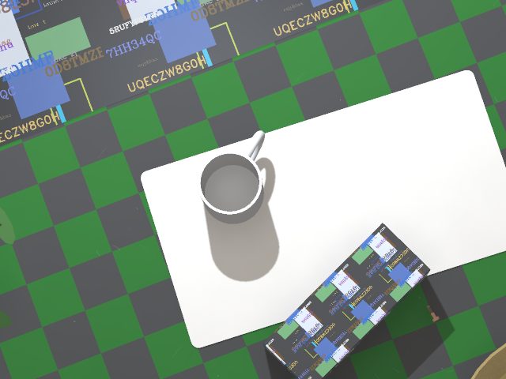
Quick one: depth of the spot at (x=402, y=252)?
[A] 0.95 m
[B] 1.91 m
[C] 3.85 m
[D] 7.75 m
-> [B]
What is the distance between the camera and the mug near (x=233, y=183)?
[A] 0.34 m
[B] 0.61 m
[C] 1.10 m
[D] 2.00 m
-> [D]
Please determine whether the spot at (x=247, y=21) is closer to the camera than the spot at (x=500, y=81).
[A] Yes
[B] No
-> [B]
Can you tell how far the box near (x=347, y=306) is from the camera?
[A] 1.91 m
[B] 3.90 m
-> [A]
